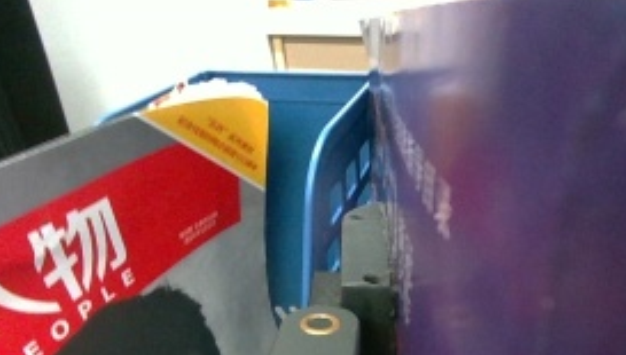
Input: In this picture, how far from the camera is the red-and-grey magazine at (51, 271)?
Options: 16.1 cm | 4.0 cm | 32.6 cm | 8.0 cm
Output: 16.1 cm
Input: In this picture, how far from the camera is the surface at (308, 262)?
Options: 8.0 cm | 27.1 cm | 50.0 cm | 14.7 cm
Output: 14.7 cm
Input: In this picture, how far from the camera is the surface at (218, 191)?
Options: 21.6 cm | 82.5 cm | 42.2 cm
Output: 21.6 cm
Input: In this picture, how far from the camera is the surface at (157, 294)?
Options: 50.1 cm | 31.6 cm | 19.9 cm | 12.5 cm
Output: 19.9 cm
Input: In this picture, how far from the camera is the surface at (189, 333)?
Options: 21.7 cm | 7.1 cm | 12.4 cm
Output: 21.7 cm
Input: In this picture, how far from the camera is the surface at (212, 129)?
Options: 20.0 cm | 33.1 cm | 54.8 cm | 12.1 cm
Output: 20.0 cm
